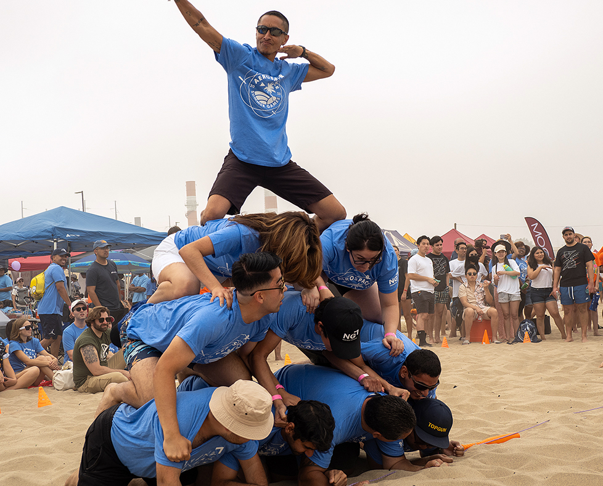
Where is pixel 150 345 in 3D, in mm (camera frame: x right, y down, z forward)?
(-822, 556, 2715)

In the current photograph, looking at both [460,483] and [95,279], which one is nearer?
[460,483]

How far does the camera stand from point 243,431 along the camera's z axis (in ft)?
7.35

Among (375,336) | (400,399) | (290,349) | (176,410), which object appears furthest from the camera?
(290,349)

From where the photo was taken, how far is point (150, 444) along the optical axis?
2318 millimetres

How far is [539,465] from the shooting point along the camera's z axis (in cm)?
275

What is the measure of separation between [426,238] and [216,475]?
6489mm

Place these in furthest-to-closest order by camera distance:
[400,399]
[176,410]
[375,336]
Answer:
[375,336] > [400,399] > [176,410]

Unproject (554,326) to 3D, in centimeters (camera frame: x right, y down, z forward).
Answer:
(512, 169, 1007)

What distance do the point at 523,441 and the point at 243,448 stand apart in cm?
188

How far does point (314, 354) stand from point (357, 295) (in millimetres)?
533

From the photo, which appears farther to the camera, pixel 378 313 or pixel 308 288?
pixel 378 313

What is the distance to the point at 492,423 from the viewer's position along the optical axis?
12.5ft

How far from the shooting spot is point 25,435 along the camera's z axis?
392 centimetres

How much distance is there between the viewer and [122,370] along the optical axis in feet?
19.4

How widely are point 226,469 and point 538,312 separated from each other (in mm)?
7384

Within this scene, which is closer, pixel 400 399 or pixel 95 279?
pixel 400 399

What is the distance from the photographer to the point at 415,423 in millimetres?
2621

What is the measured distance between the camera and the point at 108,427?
8.21 ft

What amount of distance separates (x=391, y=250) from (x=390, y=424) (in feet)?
3.98

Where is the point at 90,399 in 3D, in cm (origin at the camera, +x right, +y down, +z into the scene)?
(-226, 167, 533)

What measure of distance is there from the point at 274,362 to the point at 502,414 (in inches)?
148

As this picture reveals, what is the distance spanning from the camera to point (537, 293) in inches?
332
